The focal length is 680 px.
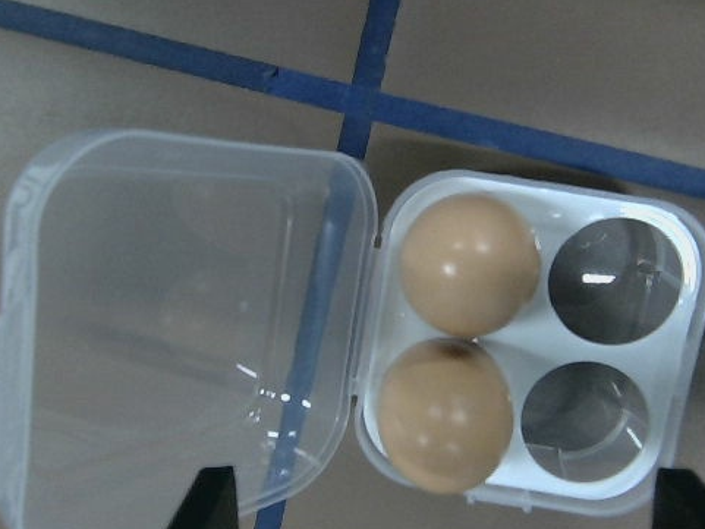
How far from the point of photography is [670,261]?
21.2 centimetres

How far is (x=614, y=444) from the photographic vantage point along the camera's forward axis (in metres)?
0.23

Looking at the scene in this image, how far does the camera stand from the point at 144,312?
0.797ft

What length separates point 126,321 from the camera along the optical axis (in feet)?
0.80

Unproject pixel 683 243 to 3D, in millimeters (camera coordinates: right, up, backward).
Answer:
(99, 6, -200)

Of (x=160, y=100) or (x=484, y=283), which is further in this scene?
(x=160, y=100)

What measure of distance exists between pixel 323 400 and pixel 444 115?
0.11 m

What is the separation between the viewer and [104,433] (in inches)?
9.81

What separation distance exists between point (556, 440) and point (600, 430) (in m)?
0.02

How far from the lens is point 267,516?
0.26 m

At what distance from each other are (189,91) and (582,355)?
156mm

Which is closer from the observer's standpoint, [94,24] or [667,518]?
[667,518]

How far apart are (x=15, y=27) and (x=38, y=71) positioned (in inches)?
0.64

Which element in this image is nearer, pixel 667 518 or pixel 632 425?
pixel 667 518

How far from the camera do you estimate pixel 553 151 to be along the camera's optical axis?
229 mm

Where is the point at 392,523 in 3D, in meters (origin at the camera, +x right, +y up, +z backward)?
(0.015, -0.098, -0.257)

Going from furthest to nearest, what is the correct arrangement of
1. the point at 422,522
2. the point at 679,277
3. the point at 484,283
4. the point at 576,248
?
1. the point at 422,522
2. the point at 576,248
3. the point at 679,277
4. the point at 484,283

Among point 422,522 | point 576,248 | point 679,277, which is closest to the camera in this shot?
point 679,277

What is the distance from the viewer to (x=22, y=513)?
0.14 meters

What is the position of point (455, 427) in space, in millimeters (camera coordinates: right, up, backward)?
(29, -45, -188)

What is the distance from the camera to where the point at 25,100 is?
237mm

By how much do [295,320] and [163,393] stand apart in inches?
2.21

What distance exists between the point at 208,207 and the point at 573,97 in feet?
0.43
